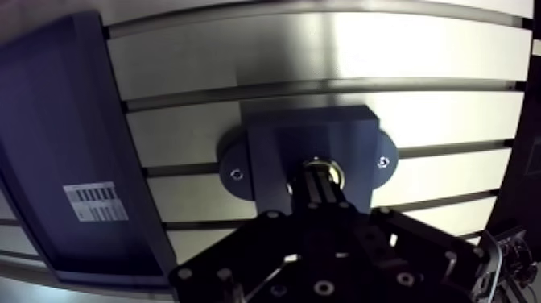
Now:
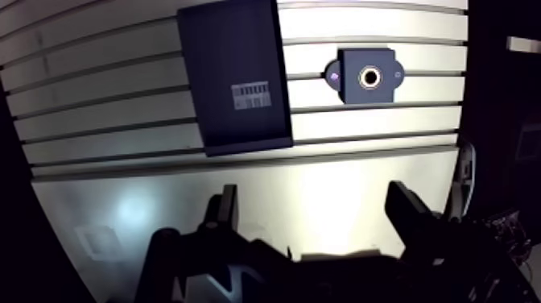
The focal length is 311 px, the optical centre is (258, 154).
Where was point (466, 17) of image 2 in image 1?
[527, 35]
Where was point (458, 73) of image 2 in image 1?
[500, 143]
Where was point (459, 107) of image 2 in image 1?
[492, 199]
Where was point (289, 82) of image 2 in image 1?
[152, 181]
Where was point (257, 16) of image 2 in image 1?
[71, 61]
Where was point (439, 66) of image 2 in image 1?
[469, 134]
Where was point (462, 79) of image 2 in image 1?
[506, 152]
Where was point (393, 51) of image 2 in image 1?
[372, 122]
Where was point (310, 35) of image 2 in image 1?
[178, 88]
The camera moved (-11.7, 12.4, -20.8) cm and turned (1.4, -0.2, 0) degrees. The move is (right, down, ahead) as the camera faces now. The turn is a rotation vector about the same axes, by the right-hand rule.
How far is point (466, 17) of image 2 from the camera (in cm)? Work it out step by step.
In image 1: (527, 35)
Lens distortion: too large to triangulate
Estimated depth ≈ 36.1 cm
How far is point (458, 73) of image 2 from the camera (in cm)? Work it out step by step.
In image 1: (500, 143)
Lens distortion: too large to triangulate
Estimated depth ≈ 40.8 cm
